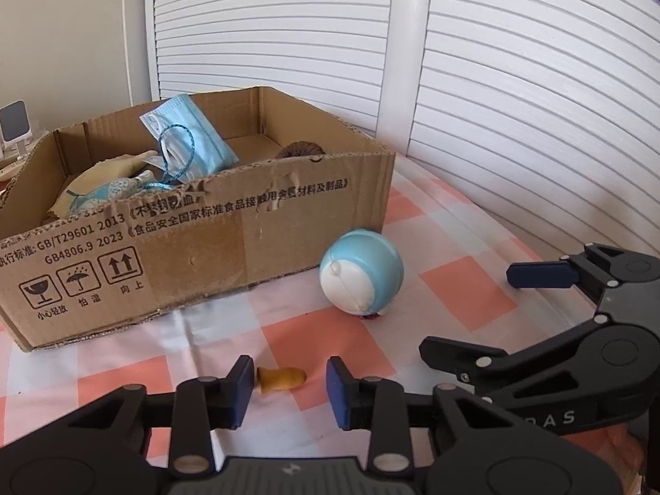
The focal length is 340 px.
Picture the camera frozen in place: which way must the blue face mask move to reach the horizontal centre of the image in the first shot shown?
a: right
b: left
a
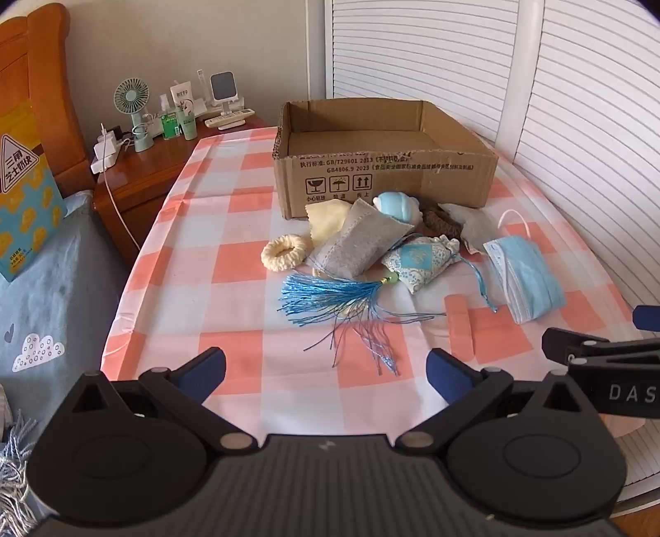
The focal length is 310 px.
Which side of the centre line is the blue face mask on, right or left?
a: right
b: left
a
